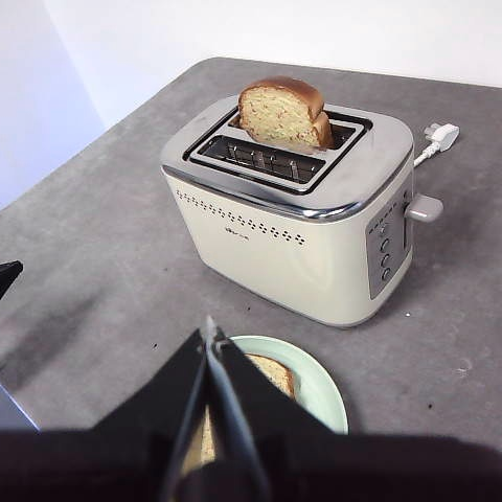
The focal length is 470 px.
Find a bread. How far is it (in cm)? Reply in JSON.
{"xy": [280, 107], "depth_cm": 46.7}
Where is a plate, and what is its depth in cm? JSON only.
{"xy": [318, 394], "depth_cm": 47.0}
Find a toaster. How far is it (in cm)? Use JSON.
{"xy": [309, 229], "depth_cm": 40.3}
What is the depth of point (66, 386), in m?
0.570
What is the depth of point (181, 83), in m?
1.054
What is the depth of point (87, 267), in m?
0.708
